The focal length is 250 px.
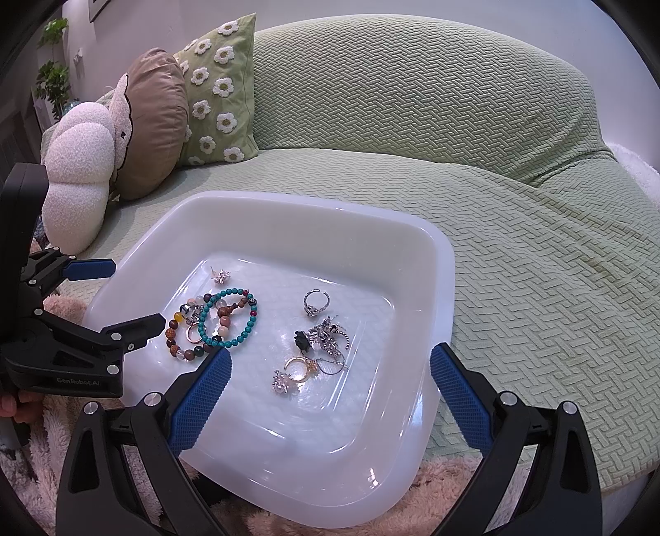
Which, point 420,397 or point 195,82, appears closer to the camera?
point 420,397

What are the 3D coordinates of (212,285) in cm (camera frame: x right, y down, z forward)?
(-12.5, 1.3, 25.5)

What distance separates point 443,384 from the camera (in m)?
0.09

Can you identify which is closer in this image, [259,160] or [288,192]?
[288,192]

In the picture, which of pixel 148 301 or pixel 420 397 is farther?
pixel 148 301

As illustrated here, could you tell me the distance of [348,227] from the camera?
207 mm

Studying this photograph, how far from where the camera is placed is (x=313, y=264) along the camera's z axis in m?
0.24

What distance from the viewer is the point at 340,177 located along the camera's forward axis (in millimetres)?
396

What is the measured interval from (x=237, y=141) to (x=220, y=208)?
0.33 meters

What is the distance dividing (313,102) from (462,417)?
57.6 centimetres

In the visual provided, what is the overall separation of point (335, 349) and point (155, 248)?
0.687 feet

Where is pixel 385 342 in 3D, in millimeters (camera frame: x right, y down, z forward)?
(47, 57, 200)

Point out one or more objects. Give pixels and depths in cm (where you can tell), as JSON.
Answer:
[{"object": "rose-gold ring", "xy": [194, 333]}, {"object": "white plastic tray", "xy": [437, 297], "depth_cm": 14.3}, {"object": "silver ring", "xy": [316, 303]}, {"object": "turquoise bead bracelet", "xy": [251, 326]}, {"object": "large green bolster", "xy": [433, 95], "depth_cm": 36.8}, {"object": "small flower earring", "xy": [221, 275], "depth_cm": 25.6}]

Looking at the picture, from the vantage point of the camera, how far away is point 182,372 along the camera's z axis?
19.1cm

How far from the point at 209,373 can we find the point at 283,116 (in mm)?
573

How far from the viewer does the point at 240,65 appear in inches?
15.56

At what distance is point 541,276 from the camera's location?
0.20 m

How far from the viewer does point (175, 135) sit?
0.37 metres
